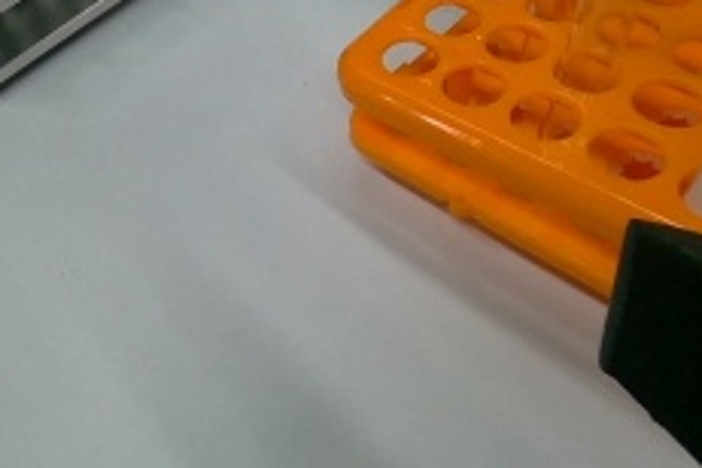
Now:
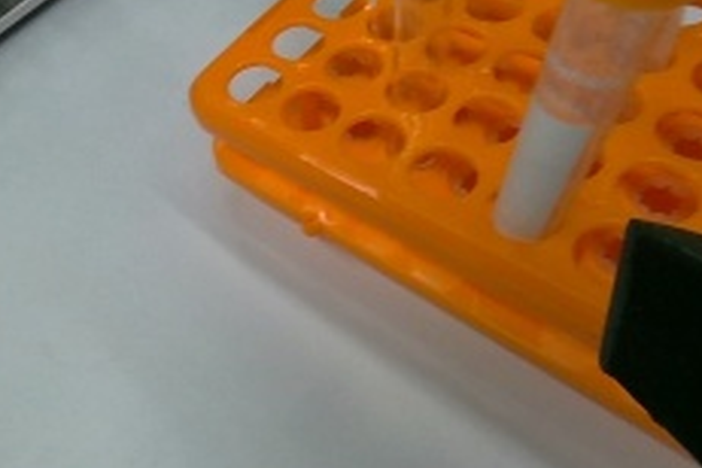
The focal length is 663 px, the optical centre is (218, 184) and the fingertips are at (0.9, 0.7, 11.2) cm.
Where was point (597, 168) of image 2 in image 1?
out of view
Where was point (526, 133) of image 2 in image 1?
out of view
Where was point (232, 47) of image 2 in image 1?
[382, 20]
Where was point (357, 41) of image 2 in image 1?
[516, 20]
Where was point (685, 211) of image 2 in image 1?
out of view
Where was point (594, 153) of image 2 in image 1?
out of view
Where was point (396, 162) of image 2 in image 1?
[570, 141]
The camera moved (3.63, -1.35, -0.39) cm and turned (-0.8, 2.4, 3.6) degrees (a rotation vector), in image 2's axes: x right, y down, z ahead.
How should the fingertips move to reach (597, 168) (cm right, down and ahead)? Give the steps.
Same point in image 1: out of view, so can't triangulate
Estimated depth ~ 17.1 cm
Right of the camera = (x - centre x) * depth / focal length = (597 - 218) * 17.1 / 663 = 9.8 cm
Down from the camera = (y - centre y) * depth / focal length = (168 - 184) * 17.1 / 663 = -0.4 cm
Offset = (right, down, depth) - fingertips = (9.8, -0.4, 17.1) - (0.9, 0.7, 11.2) = (8.9, -1.1, 5.9) cm
Would closing now pinch that exact spot? no
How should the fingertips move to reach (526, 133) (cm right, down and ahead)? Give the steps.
Same point in image 1: out of view, so can't triangulate
Estimated depth ~ 13.8 cm
Right of the camera = (x - centre x) * depth / focal length = (526 - 218) * 13.8 / 663 = 6.4 cm
Down from the camera = (y - centre y) * depth / focal length = (133 - 184) * 13.8 / 663 = -1.1 cm
Offset = (right, down, depth) - fingertips = (6.4, -1.1, 13.8) - (0.9, 0.7, 11.2) = (5.5, -1.8, 2.6) cm
Would closing now pinch that exact spot? no
